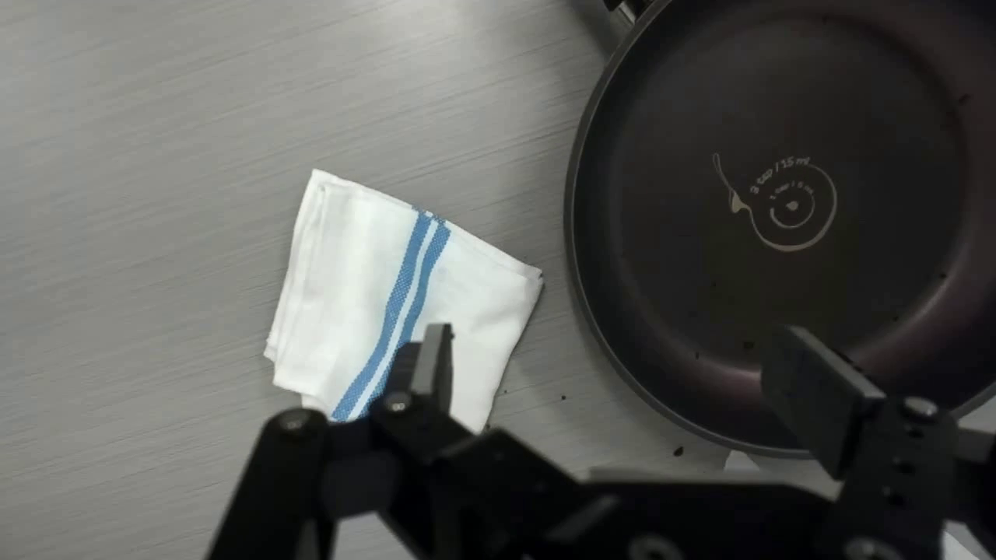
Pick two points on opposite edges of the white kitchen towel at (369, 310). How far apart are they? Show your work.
Real span ~ 16.3 cm
Edge pixels: (285, 277), (505, 365)
Span in the image = sqrt((505 - 285)**2 + (365 - 277)**2) = 237 px
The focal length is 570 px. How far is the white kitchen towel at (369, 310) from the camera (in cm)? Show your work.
Depth = focal length * real span / span in the image = 570 * 16.3 / 237 = 39.2 cm
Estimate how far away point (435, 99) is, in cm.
36.9
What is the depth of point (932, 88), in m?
0.35
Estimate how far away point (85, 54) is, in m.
0.37
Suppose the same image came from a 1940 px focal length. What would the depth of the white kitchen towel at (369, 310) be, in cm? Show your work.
Depth = focal length * real span / span in the image = 1940 * 16.3 / 237 = 133.4 cm
